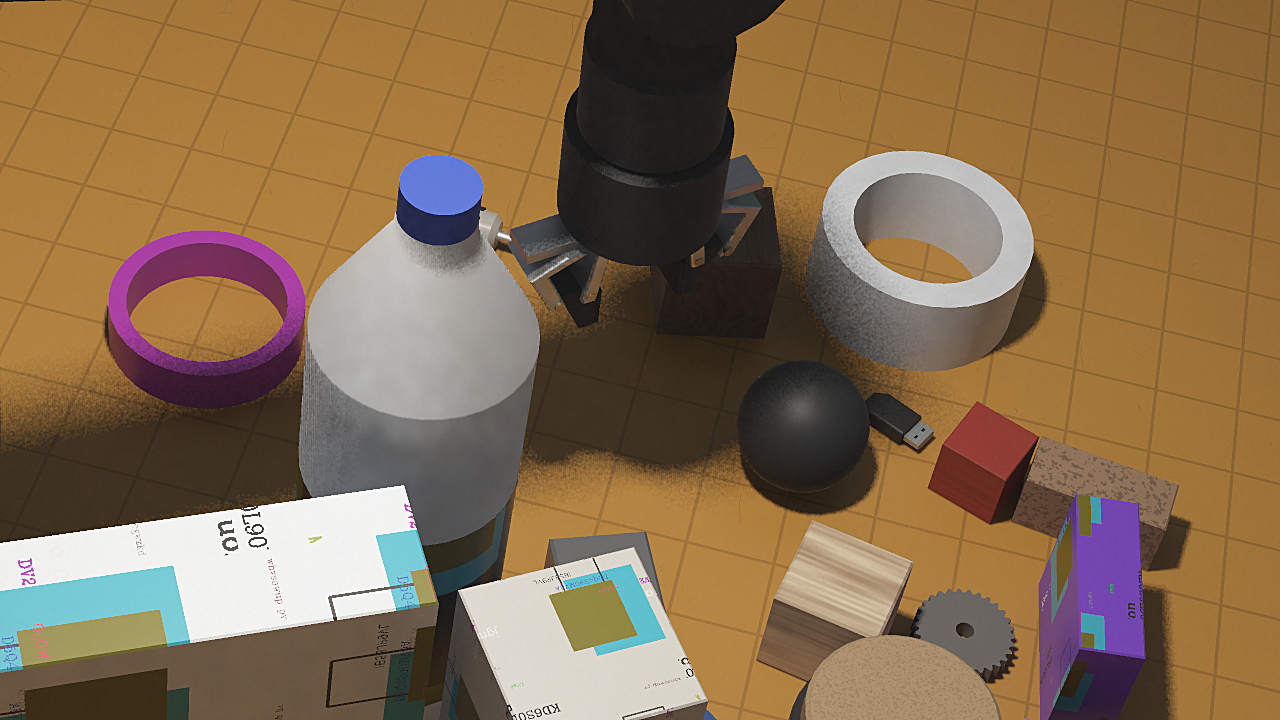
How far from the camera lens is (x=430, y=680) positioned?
1154mm

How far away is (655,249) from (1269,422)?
0.394 metres

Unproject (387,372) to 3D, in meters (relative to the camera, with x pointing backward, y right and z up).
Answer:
(-1.014, -0.092, -0.005)

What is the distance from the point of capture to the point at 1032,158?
1.497 metres

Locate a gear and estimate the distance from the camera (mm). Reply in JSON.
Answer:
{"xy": [970, 623], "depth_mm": 1273}

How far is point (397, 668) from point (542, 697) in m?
0.057

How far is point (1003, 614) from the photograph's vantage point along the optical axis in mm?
1279

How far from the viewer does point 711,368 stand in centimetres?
136.7

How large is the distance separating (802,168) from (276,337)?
12.42 inches

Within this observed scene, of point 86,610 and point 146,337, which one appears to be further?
point 146,337

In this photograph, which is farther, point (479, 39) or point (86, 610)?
point (479, 39)

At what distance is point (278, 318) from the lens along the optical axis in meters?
1.350

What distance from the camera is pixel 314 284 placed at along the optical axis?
4.487 feet

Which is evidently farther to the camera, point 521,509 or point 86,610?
point 521,509

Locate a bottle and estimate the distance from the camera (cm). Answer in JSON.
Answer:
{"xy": [424, 383], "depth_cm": 101.5}

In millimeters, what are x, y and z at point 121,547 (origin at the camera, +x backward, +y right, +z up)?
(-988, -185, -67)

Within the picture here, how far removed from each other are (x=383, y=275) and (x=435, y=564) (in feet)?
0.458

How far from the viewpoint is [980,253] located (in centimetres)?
141.9

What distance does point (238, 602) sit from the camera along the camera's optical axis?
38.55 inches
